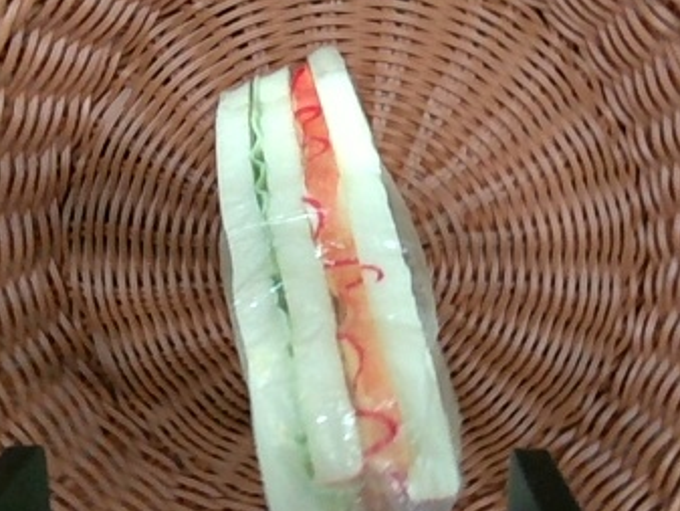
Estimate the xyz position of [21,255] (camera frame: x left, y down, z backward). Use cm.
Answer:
(11.5, 0.0, -28.2)

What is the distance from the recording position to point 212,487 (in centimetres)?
31.6

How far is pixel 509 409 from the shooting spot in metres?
0.30

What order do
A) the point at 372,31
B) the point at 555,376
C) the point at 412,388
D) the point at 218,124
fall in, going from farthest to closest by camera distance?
the point at 555,376 → the point at 372,31 → the point at 218,124 → the point at 412,388

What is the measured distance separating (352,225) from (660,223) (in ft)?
0.43

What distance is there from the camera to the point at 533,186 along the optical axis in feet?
0.93

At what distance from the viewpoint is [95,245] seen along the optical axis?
0.970ft

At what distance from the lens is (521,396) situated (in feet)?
1.00

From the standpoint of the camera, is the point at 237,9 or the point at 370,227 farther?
the point at 237,9

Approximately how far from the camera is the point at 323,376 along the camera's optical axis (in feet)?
0.66

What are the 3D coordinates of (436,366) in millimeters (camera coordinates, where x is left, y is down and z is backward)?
(-26, 29, -209)

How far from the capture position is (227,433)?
309 millimetres

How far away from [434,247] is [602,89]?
0.275ft

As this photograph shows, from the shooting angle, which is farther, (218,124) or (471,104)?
(471,104)

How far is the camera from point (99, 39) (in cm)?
26.6

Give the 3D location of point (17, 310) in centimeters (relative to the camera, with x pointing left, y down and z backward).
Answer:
(11.6, 1.9, -28.2)

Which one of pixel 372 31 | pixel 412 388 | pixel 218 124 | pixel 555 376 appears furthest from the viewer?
pixel 555 376

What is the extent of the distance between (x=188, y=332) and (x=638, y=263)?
0.17 metres

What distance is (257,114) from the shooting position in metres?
0.24

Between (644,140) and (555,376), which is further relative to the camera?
(555,376)

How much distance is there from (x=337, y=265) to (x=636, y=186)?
136 millimetres

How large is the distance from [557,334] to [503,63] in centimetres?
10.3
